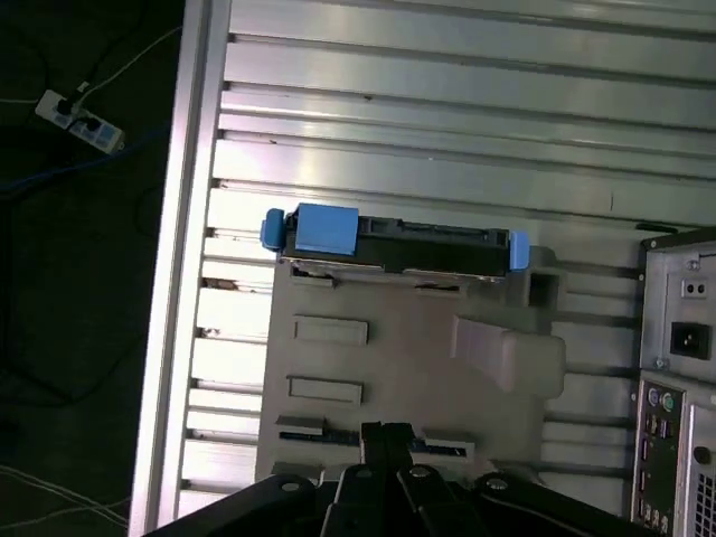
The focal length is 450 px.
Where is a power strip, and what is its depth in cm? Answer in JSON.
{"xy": [107, 139], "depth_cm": 117.4}
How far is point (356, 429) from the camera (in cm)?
33.6
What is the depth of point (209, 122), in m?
0.35
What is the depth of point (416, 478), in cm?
10.8
